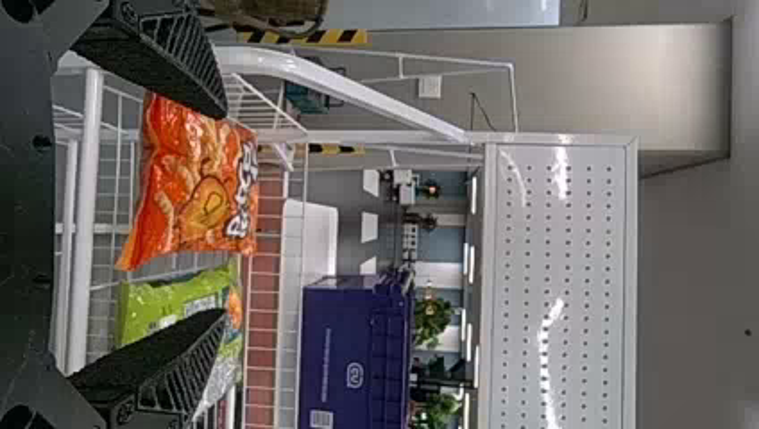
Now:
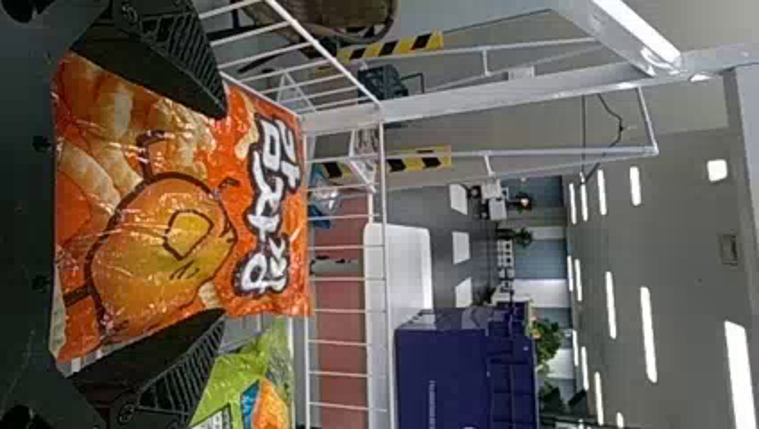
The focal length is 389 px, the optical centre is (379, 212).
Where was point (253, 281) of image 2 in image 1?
[232, 230]
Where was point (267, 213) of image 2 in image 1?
[242, 194]
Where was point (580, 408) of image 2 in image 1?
[459, 374]
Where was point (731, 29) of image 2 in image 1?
[584, 74]
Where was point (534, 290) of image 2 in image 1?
[433, 272]
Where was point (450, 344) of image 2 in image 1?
[344, 299]
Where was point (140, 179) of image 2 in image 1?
[200, 178]
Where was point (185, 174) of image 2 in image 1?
[213, 175]
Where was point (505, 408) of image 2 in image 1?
[382, 347]
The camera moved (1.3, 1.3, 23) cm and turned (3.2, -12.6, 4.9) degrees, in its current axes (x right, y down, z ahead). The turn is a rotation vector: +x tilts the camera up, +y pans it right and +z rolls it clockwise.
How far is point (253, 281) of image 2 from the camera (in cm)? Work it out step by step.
Same point in image 1: (232, 230)
Lens distortion: small
Without the rotation = (232, 230) rotated by (-3.2, 12.6, -4.9) degrees = (326, 259)
Parallax in x = 326 - 253 = 73 px
Pixels from centre = 326 - 379 = -53 px
Depth = (focal length * move right - pixels from centre * move ahead) / parallax = (389 * 1.3 - (-53) * 23) / 73 = (505.7 - (-1219)) / 73 = 1724.7 / 73 = 23.6 cm
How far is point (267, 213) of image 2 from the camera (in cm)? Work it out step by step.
Same point in image 1: (242, 194)
Lens distortion: small
Without the rotation = (242, 194) rotated by (-3.2, 12.6, -4.9) degrees = (332, 224)
Parallax in x = 332 - 267 = 65 px
Pixels from centre = 332 - 379 = -47 px
Depth = (focal length * move right - pixels from centre * move ahead) / parallax = (389 * 1.3 - (-47) * 23) / 65 = (505.7 - (-1081)) / 65 = 1586.7 / 65 = 24.4 cm
